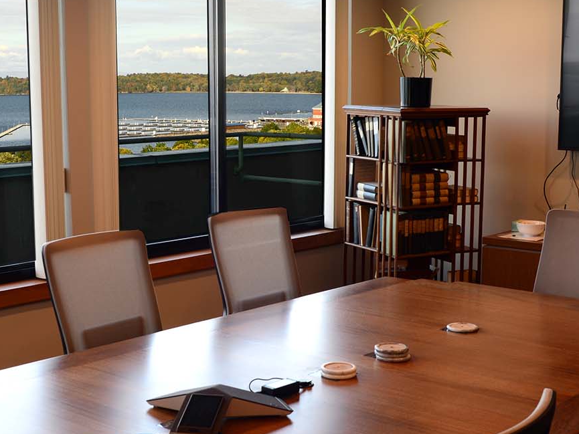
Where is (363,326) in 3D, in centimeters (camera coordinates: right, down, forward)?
(26, 39, 358)

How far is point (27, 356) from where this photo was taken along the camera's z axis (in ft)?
16.9

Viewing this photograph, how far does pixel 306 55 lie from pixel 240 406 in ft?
15.1

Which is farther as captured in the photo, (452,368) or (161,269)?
(161,269)

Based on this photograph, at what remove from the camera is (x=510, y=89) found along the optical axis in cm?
658

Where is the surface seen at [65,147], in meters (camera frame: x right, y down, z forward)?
(-1.19, -0.37, 5.30)

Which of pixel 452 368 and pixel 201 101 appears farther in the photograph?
pixel 201 101

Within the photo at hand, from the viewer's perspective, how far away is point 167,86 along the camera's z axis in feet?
19.8

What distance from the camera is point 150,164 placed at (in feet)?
20.4

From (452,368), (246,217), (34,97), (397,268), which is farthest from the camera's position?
(397,268)

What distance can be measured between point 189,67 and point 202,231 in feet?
3.40

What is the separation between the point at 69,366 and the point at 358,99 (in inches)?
172

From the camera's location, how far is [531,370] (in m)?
3.02

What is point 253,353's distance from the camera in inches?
126

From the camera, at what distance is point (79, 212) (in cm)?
539

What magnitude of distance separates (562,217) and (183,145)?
103 inches

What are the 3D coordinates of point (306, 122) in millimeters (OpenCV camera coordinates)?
(117, -649, 6956)

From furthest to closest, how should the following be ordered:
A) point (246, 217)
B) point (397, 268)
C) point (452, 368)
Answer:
point (397, 268), point (246, 217), point (452, 368)

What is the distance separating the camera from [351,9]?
6907mm

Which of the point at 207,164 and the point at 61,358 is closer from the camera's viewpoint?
the point at 61,358

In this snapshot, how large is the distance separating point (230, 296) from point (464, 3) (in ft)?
11.3

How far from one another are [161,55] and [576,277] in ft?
9.26

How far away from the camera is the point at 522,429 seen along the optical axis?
1681mm
